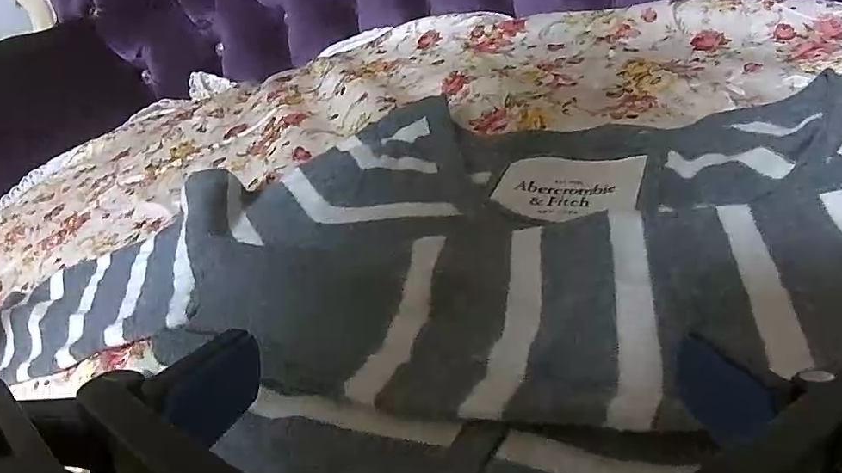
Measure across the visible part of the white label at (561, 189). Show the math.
True size ~ 6.6 cm
Opposite edges: (494, 190), (640, 188)
Size in pixels = sqrt((640 - 494)**2 + (190 - 188)**2) = 146 px
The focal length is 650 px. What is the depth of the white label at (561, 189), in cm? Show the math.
Distance from the camera = focal length * true size / size in pixels = 650 * 6.6 / 146 = 29.4 cm
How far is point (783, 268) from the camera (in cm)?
19.0
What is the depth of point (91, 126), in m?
0.67
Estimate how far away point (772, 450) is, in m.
0.07
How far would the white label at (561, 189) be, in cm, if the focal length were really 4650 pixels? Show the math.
Distance from the camera = focal length * true size / size in pixels = 4650 * 6.6 / 146 = 210.2 cm
